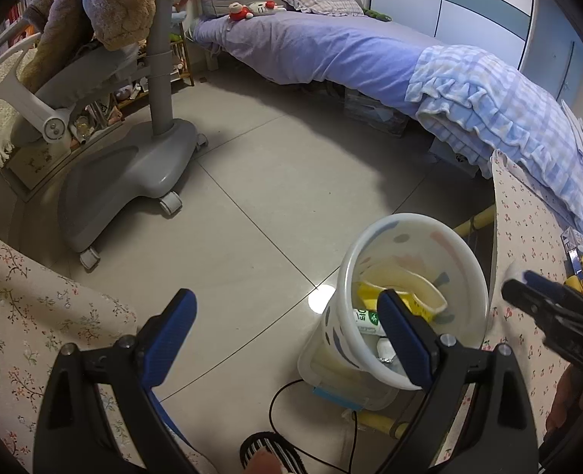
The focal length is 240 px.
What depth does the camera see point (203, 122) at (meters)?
about 0.86 meters
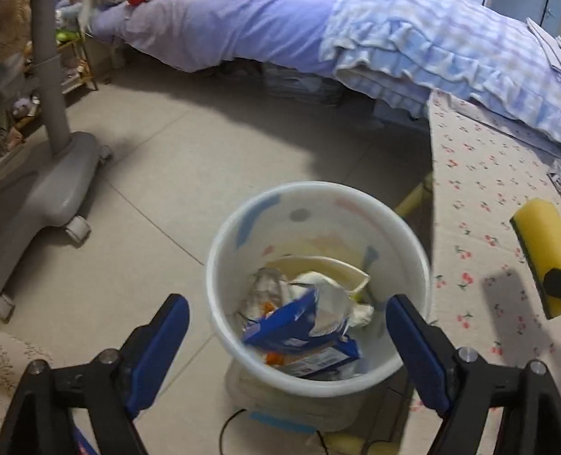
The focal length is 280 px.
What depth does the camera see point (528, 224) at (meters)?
about 0.14 meters
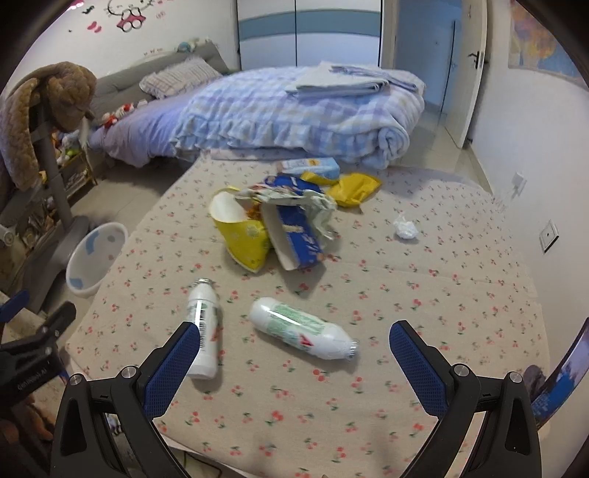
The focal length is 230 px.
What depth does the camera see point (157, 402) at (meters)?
about 0.06 meters
